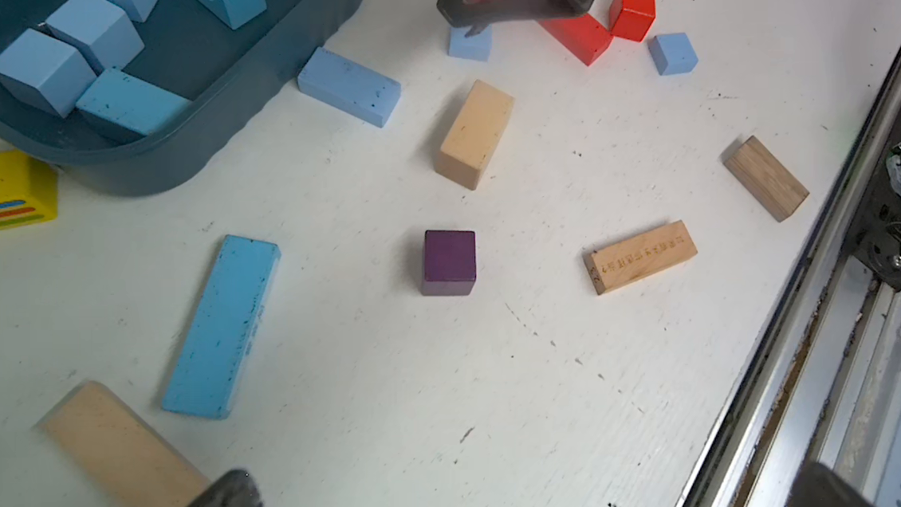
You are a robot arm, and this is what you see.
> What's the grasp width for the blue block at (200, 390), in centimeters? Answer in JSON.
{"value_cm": 3.2}
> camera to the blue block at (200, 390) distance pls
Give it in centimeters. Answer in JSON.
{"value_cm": 26.7}
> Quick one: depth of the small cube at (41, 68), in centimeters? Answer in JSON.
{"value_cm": 29.6}
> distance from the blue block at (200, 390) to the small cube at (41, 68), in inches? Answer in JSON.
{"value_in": 7.5}
